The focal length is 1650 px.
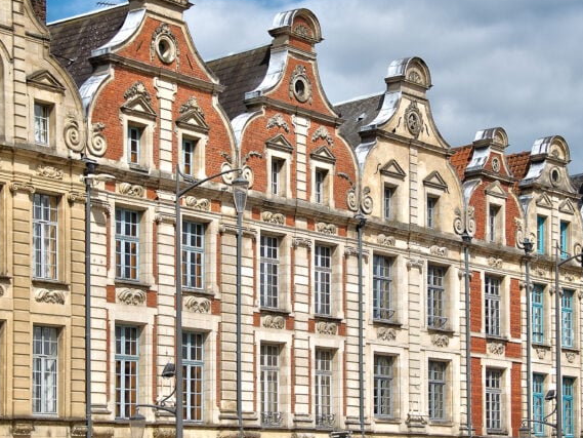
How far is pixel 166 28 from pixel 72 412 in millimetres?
9780

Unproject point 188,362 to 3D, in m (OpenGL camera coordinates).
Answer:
(-2.54, -3.52, -40.77)

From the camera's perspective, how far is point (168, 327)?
131ft

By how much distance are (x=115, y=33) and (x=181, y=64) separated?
1792mm

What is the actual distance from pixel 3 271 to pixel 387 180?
14.6 metres

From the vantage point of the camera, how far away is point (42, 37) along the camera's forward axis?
37.4 metres

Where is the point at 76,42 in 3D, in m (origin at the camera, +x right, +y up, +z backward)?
(-5.40, 4.42, -41.65)

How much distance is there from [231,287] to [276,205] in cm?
269

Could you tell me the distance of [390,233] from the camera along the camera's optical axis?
47075mm

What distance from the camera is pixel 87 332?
37.8 meters

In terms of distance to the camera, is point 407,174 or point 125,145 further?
point 407,174

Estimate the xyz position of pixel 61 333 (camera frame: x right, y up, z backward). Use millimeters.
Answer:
(-5150, -2575, -37395)

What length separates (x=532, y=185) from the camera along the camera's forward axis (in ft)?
175

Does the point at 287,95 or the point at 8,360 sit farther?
the point at 287,95

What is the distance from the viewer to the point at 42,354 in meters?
37.0

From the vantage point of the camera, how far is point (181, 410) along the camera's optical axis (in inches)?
1440

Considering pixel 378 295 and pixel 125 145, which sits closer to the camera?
pixel 125 145

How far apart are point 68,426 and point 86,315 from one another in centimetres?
254

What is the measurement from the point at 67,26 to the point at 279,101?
5.85m

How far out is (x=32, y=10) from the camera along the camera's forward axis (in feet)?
123

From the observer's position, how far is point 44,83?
37.2 m
